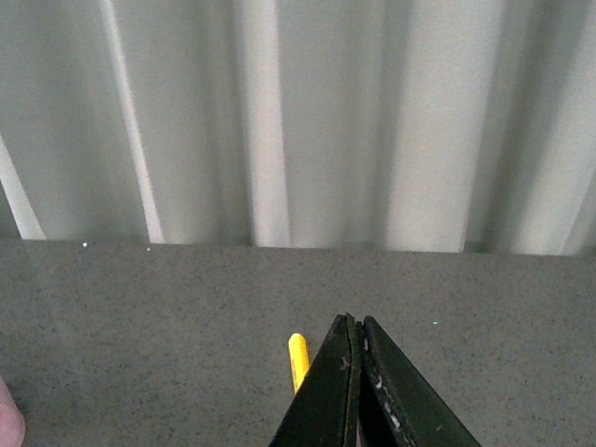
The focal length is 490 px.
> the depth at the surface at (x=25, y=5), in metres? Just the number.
0.481
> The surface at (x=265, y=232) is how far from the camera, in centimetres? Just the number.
61.1
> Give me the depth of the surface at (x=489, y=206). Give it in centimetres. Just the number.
59.7
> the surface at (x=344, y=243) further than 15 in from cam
Yes.
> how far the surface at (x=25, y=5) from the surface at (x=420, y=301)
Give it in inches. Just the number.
19.6
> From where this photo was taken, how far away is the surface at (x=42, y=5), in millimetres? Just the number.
491
